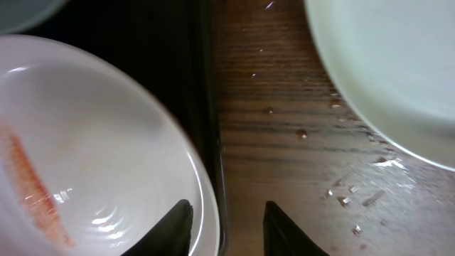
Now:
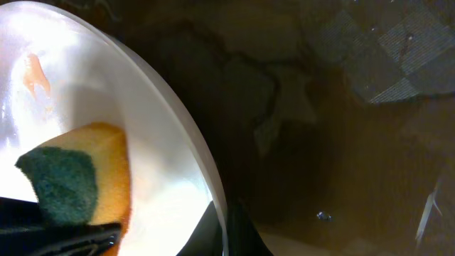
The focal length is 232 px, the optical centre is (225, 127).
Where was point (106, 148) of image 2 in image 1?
out of view
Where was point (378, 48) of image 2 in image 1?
out of view
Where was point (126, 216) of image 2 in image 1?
out of view
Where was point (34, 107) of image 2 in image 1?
out of view
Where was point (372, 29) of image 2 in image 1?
out of view
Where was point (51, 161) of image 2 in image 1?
out of view
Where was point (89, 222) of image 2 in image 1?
out of view
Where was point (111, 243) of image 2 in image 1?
out of view
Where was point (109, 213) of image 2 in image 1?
out of view
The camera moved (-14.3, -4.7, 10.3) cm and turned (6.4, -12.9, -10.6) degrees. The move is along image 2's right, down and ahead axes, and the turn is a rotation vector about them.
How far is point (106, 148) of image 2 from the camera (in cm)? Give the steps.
Same point in image 1: out of view, so can't triangulate
Estimated depth: about 11.0 cm
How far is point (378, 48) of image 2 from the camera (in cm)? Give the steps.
Same point in image 1: out of view, so can't triangulate
Estimated depth: about 6.4 cm
